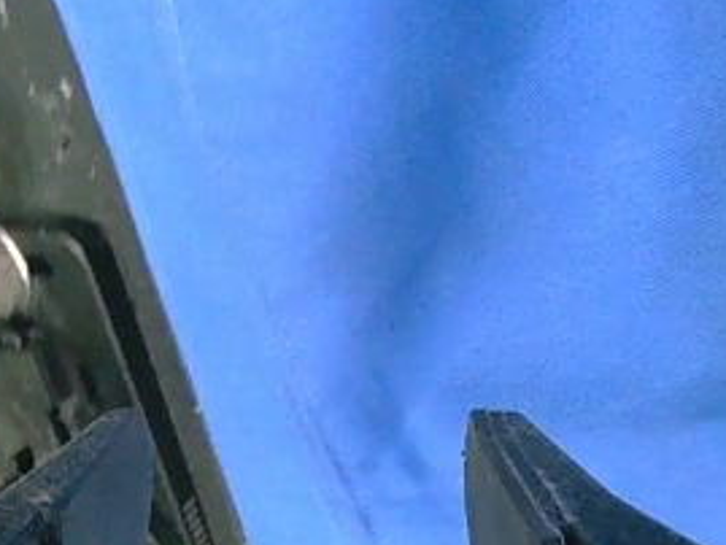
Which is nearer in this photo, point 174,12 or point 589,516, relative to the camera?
point 589,516

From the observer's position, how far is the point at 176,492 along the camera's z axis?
278mm

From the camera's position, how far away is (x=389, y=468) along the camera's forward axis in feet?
0.765

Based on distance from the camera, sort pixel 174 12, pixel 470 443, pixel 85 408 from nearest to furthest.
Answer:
1. pixel 470 443
2. pixel 174 12
3. pixel 85 408

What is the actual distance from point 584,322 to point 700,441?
30 millimetres

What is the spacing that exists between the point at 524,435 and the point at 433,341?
0.080 m

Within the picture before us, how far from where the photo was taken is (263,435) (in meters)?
0.249

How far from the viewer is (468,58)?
17.5cm

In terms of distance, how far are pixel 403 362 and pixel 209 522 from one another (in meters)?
0.100

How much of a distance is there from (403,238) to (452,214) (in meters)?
0.012

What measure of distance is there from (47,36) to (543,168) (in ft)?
0.374

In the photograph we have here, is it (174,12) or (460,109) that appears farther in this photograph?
(174,12)

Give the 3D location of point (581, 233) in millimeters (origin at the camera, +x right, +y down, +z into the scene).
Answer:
(37, -7, 181)

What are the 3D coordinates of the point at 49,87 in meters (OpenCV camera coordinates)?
(-0.069, -0.041, 0.234)

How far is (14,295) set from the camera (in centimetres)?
27.0

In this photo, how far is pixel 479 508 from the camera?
0.136 metres

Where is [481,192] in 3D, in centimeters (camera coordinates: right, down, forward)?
(2.1, -1.4, 18.6)

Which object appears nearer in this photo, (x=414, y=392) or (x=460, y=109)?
(x=460, y=109)

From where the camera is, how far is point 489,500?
12.7 cm

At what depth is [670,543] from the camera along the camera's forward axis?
9.4 cm

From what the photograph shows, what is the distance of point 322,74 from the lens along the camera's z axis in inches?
7.54

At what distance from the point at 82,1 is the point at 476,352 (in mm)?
104

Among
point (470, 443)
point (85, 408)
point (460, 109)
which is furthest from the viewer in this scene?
point (85, 408)
